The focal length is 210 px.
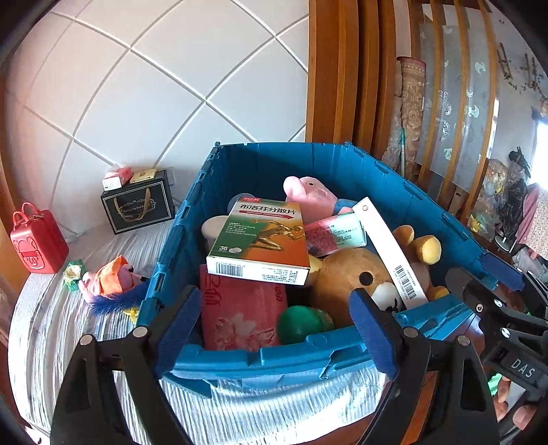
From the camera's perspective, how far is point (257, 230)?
20.6 centimetres

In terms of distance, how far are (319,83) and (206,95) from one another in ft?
1.48

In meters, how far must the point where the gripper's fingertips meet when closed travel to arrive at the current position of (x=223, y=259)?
0.05

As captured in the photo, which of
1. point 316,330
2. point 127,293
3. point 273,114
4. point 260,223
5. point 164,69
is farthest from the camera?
point 273,114

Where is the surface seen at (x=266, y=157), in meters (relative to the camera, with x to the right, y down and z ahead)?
(-0.020, -0.212, 0.585)

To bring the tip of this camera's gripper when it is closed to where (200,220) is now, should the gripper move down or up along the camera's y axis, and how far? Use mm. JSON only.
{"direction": "up", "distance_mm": 47}

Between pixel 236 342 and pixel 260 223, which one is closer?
pixel 236 342

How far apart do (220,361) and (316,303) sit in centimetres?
12.1

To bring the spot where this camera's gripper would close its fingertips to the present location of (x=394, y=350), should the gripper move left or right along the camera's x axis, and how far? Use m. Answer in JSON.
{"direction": "right", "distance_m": 0.046}

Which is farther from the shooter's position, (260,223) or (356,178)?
(356,178)

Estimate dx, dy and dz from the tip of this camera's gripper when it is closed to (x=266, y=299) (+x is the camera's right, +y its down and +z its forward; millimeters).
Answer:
(-6, 30, 62)

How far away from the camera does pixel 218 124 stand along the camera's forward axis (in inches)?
29.66

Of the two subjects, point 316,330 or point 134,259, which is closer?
point 316,330

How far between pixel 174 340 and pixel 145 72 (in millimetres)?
878

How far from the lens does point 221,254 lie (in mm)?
167

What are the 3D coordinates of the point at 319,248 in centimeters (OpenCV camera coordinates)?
(5.1, 2.0, 23.2)

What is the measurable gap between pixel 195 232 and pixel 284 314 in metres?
0.14

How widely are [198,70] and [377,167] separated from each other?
0.71 meters

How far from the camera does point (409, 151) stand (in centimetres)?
102.3

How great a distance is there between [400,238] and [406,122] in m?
1.15

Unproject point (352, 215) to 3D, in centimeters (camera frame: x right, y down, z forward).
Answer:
(8.8, -1.6, 22.3)

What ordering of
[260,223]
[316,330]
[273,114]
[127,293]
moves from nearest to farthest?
[316,330] → [260,223] → [127,293] → [273,114]

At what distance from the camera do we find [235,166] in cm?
58.9

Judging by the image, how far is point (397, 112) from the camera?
88.5 cm

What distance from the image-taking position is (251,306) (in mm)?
191

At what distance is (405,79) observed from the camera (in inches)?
30.74

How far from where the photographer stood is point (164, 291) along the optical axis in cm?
14.6
